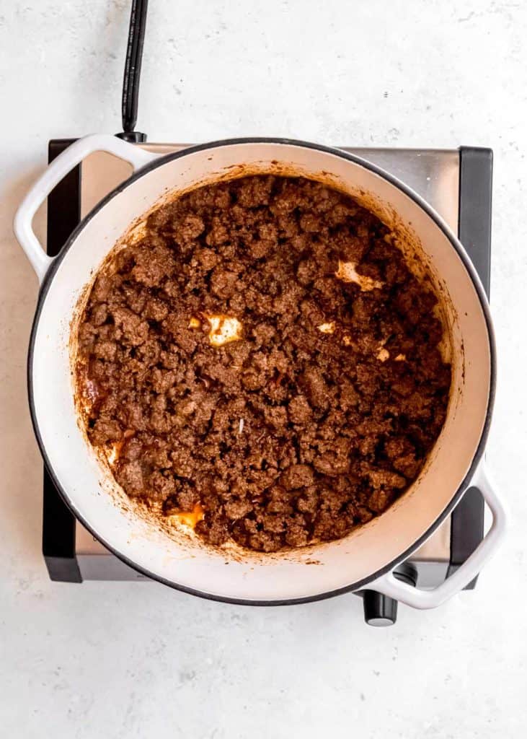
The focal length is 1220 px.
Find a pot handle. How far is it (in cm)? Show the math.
Position in the image: (462, 571)
Edge pixels: (407, 605), (503, 505)
Apparent span = sqrt((503 - 407)^2 + (605 - 505)^2) = 139 px
Actual span ≈ 7.6 cm
Distance = focal length * actual span / apparent span = 1220 * 7.6 / 139 = 66.7 cm
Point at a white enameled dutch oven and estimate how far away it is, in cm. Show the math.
Position in the image: (188, 552)
Edge pixels: (37, 182), (476, 571)
Apparent span = sqrt((476 - 37)^2 + (571 - 182)^2) = 587 px
Actual span ≈ 34.2 cm
Distance = focal length * actual span / apparent span = 1220 * 34.2 / 587 = 71.1 cm
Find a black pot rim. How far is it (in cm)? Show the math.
Position in the image: (419, 203)
Edge pixels: (252, 602), (282, 141)
Apparent span = sqrt((282 - 252)^2 + (602 - 141)^2) = 462 px
Actual span ≈ 25.1 cm
Distance = focal length * actual span / apparent span = 1220 * 25.1 / 462 = 66.3 cm
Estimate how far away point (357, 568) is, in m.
0.703
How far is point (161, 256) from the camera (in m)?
0.754
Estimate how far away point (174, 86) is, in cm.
79.2
